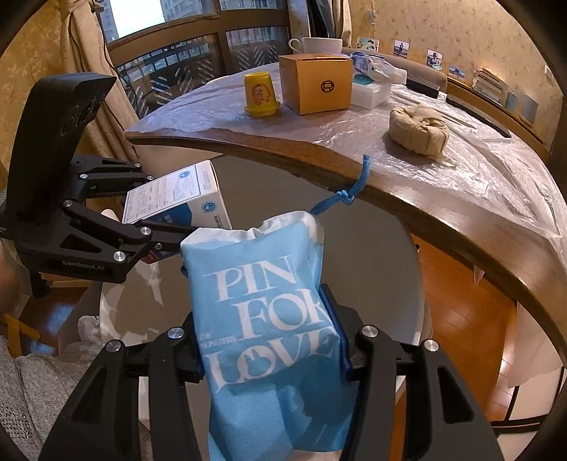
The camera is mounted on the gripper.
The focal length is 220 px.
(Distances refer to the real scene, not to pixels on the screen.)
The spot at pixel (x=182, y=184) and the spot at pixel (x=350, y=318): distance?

approx. 13.4 cm

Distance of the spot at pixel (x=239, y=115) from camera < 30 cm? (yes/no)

yes

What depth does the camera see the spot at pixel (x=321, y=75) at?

approx. 15.2 cm

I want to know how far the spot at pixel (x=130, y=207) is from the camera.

approx. 13.2 cm

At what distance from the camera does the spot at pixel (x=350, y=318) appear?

approx. 8.4 cm

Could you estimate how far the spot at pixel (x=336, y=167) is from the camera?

approx. 13.2 cm

